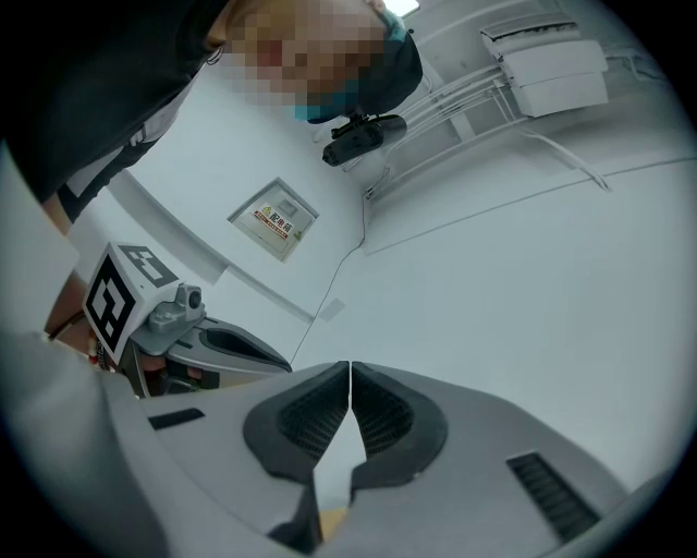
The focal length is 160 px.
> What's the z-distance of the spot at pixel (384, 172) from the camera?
161.4 cm
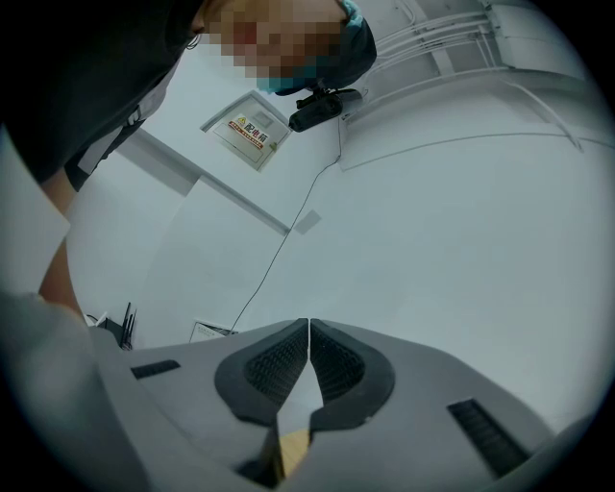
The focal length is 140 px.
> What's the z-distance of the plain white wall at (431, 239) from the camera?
46.6 cm
